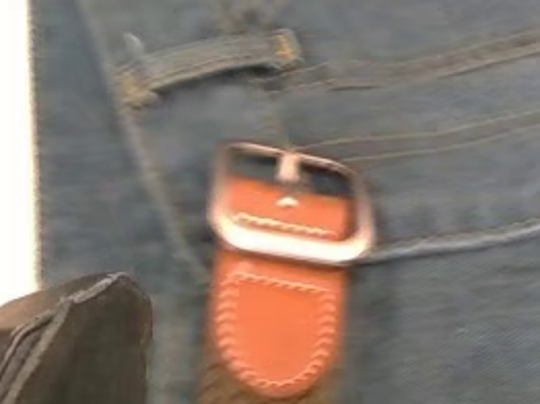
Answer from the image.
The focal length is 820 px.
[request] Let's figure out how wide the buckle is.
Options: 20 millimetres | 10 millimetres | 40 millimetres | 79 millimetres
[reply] 40 millimetres
